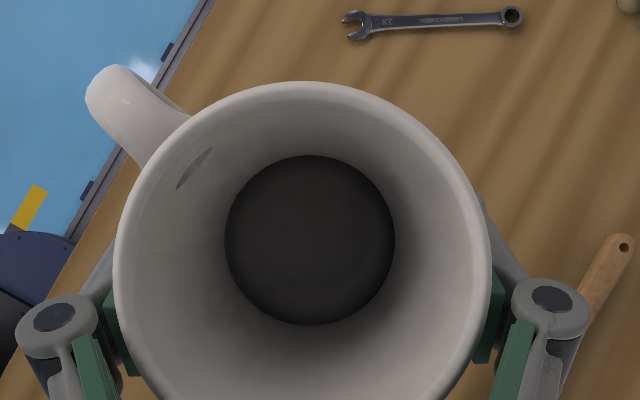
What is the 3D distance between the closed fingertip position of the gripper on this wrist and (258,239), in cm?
5.2

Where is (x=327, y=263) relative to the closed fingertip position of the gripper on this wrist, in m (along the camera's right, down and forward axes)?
(0.007, 0.013, 0.047)

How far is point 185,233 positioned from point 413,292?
7.0 cm

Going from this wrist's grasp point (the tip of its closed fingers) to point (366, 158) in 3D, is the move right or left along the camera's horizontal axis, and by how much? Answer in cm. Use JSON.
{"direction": "right", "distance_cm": 1.9}

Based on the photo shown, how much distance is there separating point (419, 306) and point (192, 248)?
6.9cm

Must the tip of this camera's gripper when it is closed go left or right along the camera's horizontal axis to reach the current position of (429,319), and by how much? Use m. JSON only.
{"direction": "right", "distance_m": 0.032}

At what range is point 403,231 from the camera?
0.540 ft

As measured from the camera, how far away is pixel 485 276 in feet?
0.309

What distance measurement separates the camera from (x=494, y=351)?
0.413m

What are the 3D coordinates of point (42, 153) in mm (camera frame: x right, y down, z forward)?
(-774, -130, 1275)

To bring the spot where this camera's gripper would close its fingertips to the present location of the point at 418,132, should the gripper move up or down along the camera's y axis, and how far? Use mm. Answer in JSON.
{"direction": "up", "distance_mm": 26}

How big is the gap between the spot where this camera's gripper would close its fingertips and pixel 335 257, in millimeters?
50

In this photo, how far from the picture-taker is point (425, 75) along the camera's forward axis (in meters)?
0.442

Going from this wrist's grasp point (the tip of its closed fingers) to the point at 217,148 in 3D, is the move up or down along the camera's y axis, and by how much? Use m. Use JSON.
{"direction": "up", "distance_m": 0.025}

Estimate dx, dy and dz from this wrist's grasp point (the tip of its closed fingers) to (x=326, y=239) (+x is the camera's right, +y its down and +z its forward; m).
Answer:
(0.006, 0.004, 0.047)

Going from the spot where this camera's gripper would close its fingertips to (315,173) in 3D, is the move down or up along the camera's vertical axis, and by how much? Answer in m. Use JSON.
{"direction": "up", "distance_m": 0.023}

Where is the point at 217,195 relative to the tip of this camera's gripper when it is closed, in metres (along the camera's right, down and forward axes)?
(-0.030, -0.014, 0.016)

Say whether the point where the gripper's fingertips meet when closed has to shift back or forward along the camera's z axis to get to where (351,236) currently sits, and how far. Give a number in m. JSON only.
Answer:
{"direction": "forward", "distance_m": 0.047}

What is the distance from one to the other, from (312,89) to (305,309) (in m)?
0.111

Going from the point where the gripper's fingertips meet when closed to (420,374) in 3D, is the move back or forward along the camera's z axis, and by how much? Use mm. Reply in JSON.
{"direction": "back", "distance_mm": 33}
